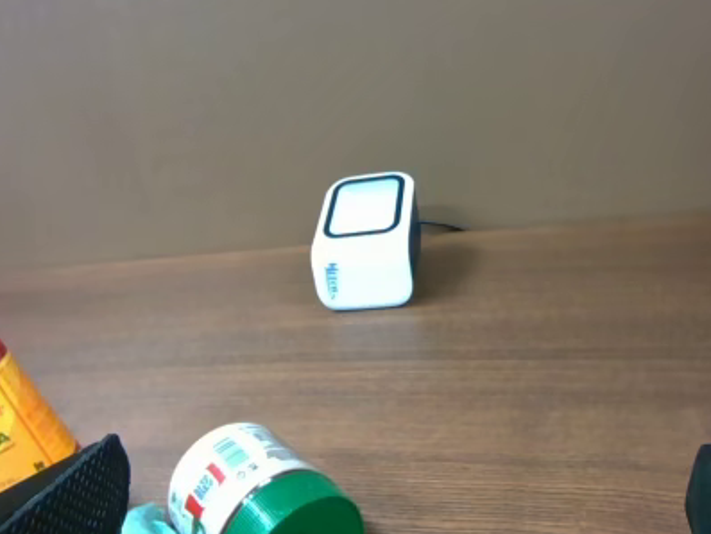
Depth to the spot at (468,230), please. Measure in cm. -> 62.9
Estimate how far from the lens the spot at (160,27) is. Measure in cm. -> 61.6
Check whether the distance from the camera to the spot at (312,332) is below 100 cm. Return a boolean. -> True
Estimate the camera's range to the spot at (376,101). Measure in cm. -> 59.0
